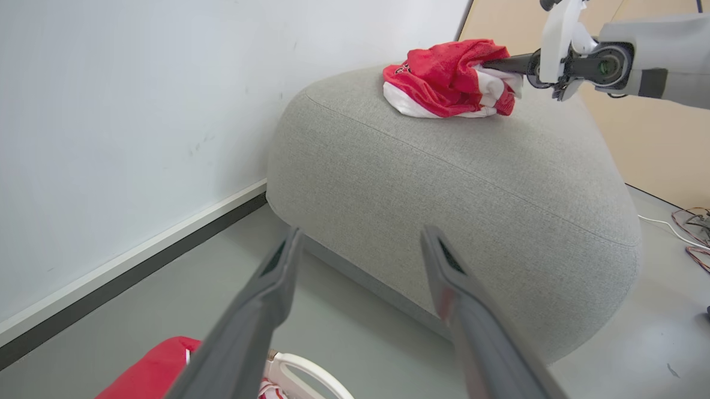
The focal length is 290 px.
Of the surface at [81, 213] and the surface at [263, 145], the one with the larger depth is the surface at [263, 145].
Of the surface at [509, 241] and the surface at [304, 47], the lower depth value goes to the surface at [509, 241].
The distance between the lens and the surface at [500, 77] is 38.9 cm.
When the surface at [233, 338] and the surface at [147, 26] are compared by distance to the camera, the closer is the surface at [233, 338].
Between the surface at [500, 77] and the surface at [304, 47], the distance is 39.8 cm.
